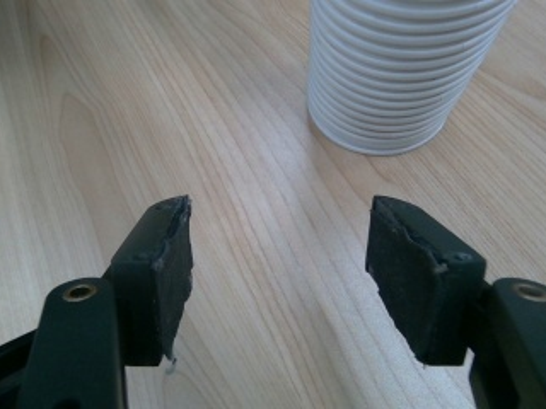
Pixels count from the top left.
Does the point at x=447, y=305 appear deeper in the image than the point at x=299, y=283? No
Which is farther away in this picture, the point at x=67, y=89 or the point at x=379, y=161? The point at x=67, y=89
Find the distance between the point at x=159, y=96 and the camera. Roughly 0.213 meters
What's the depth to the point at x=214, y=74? Roughly 0.217 meters
